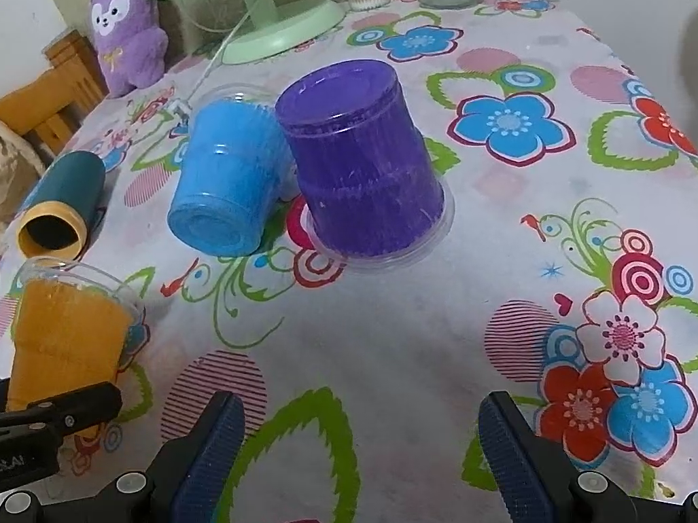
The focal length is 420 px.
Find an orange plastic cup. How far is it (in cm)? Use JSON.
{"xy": [75, 318], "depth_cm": 17.3}
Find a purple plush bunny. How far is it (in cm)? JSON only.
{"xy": [127, 36], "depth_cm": 46.3}
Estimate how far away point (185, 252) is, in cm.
25.3
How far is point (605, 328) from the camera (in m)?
0.153
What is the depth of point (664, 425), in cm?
12.4
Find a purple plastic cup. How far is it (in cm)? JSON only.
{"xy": [369, 183], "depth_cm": 16.8}
